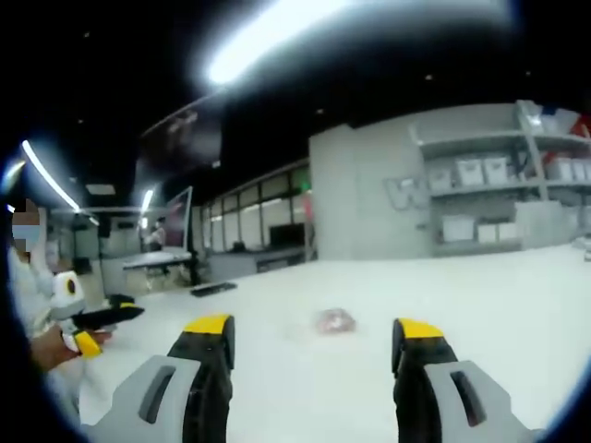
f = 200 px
Q1. camera to the bag seen at 335,320 distance pls
A1. About 32.1 centimeters.

Q2. i need the depth for the surface at 376,317
A2. Its depth is about 34.5 centimeters.

Q3. Checking: how far is the surface at 154,209 from the bag seen at 335,320?
A3. Looks like 488.7 centimeters.

Q4. What's the depth to the surface at 292,72?
A4. Somewhere near 170.4 centimeters.

Q5. Depth to the surface at 154,209, please.
A5. That's 352.4 centimeters.

